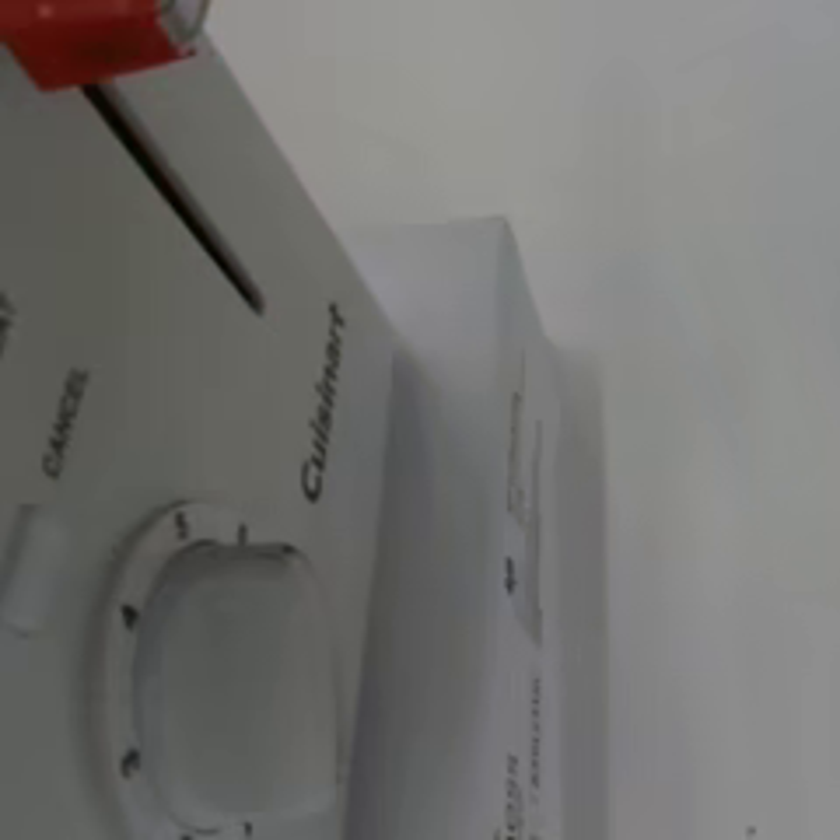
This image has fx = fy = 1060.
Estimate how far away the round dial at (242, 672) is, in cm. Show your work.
True size ≈ 3.2 cm
Opposite edges: (103, 672), (334, 672)
Size in the image = 334 − 103 = 231 px
Distance from the camera = focal length × true size / size in the image = 1060 × 3.2 / 231 = 14.7 cm
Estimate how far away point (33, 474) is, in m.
0.123
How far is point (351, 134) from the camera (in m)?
0.396
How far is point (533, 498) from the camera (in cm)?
26.4
